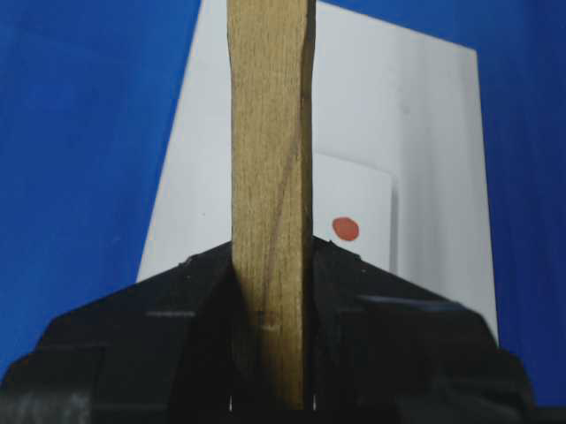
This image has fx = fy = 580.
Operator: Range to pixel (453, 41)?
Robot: 45.3 cm, roughly.
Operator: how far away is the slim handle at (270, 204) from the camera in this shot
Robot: I'd estimate 12.1 cm.
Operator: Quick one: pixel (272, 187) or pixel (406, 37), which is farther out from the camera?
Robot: Pixel (406, 37) is further.
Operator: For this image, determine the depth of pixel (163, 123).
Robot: 35.1 cm.
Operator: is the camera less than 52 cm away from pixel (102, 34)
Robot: yes
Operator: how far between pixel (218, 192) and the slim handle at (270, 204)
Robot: I get 22.4 cm.
